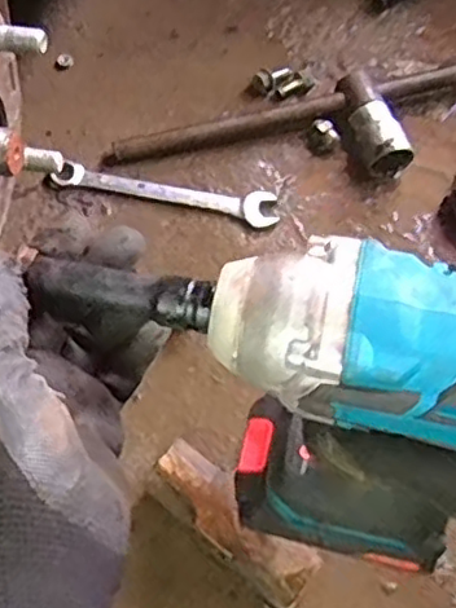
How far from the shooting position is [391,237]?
661 mm

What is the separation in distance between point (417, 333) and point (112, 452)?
0.454 feet

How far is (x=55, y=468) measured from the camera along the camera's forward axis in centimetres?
25.7

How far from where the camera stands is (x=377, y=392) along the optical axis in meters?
0.262

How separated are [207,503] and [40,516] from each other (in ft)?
0.977

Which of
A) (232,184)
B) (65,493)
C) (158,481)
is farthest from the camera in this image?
(232,184)

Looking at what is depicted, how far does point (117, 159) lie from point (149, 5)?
18.7 cm

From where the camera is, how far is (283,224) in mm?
662

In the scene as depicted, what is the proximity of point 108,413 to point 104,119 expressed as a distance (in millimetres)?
429

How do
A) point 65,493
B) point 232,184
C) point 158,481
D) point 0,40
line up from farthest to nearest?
point 232,184 → point 158,481 → point 0,40 → point 65,493

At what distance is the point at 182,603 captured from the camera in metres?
0.558

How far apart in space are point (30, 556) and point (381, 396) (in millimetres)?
124

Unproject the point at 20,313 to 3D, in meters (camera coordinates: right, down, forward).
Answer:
(-0.078, 0.003, 0.285)

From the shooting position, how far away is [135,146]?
0.673 metres

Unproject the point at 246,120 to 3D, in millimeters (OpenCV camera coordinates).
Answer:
(17, -167, 681)

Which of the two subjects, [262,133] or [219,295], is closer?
[219,295]

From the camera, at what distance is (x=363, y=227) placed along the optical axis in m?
0.661

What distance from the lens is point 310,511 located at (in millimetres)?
404

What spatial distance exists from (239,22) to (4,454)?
60.2cm

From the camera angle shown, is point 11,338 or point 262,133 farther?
point 262,133

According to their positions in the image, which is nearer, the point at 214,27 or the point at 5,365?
the point at 5,365

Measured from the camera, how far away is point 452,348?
25.7 cm

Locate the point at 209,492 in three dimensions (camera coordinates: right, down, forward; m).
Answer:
(-0.014, 0.126, 0.543)
